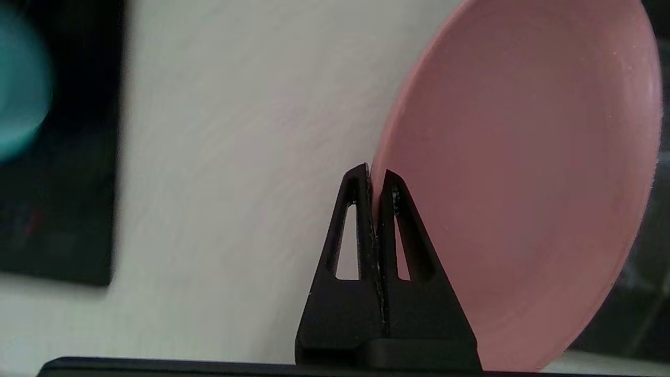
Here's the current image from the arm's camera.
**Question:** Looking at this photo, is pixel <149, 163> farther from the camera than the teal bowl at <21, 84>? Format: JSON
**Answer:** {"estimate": true}

